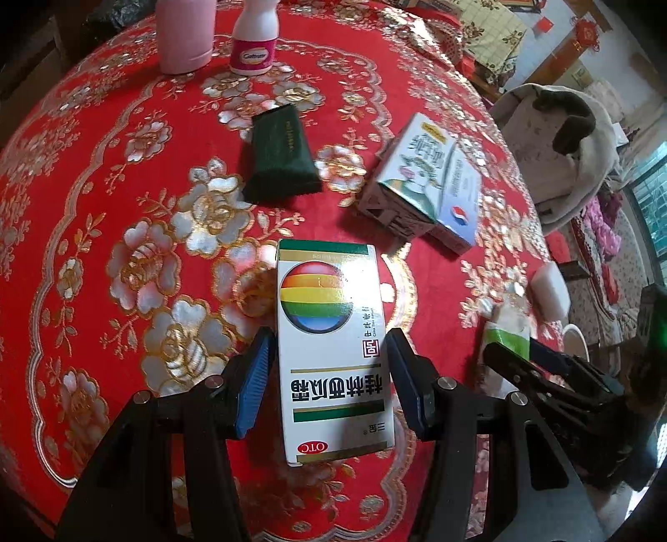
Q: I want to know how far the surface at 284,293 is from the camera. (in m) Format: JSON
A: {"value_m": 0.110}
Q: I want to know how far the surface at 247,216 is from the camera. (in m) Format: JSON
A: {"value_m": 0.155}
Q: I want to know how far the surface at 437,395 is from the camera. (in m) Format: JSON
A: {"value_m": 0.073}
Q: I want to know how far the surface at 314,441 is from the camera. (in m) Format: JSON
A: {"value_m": 0.089}
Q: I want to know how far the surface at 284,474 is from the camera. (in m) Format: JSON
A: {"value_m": 0.109}
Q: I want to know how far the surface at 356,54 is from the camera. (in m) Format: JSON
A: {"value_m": 0.296}
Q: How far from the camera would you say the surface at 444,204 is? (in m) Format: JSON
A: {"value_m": 0.182}
